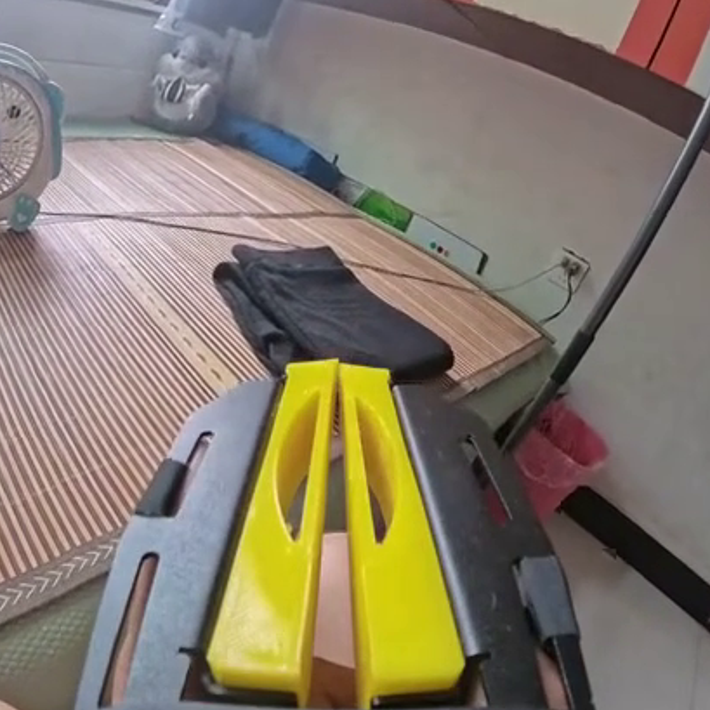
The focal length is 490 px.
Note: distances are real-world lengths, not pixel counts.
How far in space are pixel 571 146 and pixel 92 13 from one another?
1.859 metres

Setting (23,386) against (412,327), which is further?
(412,327)

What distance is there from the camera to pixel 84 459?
19.00 inches

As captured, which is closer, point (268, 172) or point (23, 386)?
point (23, 386)

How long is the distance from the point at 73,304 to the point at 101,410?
24.4 cm

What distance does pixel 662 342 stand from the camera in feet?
4.639

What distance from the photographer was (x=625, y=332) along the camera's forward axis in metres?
1.473

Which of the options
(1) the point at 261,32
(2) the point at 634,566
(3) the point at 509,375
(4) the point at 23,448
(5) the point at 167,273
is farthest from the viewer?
(1) the point at 261,32

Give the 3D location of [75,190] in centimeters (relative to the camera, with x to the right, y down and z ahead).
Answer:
(-67.9, -41.3, 104.7)

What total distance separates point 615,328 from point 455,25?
108.4 cm

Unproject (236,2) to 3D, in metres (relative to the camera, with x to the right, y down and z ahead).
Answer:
(-0.464, -1.429, 1.659)

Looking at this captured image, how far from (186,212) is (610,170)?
4.192 feet

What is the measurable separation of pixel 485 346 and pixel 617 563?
1.162m

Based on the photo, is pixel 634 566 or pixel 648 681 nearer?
pixel 648 681

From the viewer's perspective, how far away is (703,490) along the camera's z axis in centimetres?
141.7

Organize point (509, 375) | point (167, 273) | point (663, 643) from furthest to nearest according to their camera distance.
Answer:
point (663, 643) → point (509, 375) → point (167, 273)

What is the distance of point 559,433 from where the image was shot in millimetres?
1547

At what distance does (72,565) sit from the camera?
0.384 meters

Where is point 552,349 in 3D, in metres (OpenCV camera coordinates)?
(0.577, -0.021, 1.360)

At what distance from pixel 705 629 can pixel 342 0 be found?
277.9 cm

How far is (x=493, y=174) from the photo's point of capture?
160.0cm

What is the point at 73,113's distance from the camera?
5.417ft

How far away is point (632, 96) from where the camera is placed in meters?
1.135
